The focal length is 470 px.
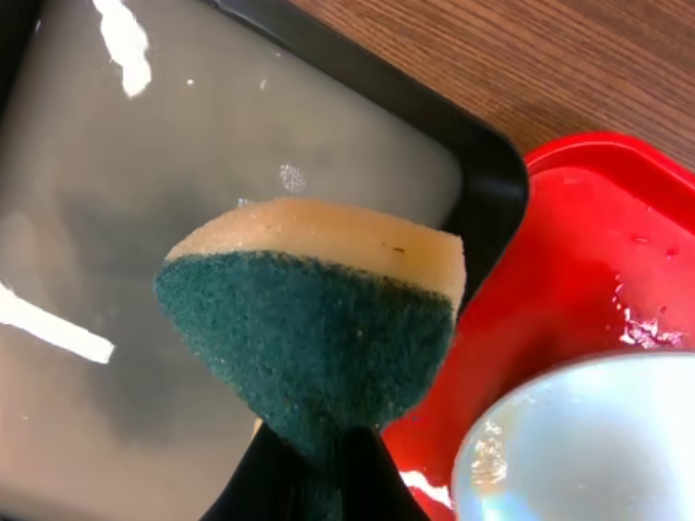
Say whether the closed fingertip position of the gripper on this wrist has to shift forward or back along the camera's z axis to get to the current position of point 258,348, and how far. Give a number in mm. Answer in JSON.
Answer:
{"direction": "back", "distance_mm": 22}

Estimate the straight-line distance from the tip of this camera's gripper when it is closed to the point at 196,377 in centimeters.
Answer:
13.0

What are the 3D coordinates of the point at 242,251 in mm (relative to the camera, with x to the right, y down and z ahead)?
(-17, -2, 75)

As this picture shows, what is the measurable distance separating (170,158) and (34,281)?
0.254 ft

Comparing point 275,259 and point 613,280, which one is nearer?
point 275,259

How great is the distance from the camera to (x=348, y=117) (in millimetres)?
183

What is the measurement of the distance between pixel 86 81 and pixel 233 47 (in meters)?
0.056

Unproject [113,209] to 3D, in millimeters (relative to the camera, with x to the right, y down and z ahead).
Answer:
(-93, -20, 181)

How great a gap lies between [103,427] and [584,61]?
0.260 meters

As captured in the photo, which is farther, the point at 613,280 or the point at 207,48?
the point at 613,280

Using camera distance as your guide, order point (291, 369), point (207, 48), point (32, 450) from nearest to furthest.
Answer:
1. point (291, 369)
2. point (207, 48)
3. point (32, 450)

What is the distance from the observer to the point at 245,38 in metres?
0.170

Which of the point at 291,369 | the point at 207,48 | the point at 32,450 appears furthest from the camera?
the point at 32,450

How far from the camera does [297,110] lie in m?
0.179

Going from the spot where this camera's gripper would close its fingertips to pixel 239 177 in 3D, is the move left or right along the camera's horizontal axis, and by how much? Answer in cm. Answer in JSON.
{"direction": "left", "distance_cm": 3.7}

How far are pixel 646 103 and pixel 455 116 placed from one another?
0.100m

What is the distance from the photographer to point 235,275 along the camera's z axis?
0.074 metres

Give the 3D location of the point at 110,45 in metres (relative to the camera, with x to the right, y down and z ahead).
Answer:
(-0.086, -0.078, 0.164)

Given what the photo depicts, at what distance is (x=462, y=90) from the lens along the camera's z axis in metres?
0.189

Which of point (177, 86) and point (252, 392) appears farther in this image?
point (177, 86)

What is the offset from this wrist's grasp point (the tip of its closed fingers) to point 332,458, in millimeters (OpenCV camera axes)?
(4, -3, -21)

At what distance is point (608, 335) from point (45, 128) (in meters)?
0.260

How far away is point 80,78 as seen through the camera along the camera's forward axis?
0.166m

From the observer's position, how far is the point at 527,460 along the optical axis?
0.231 m

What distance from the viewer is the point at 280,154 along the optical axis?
0.602 feet

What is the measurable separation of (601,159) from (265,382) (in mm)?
178

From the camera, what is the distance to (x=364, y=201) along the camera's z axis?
194 mm
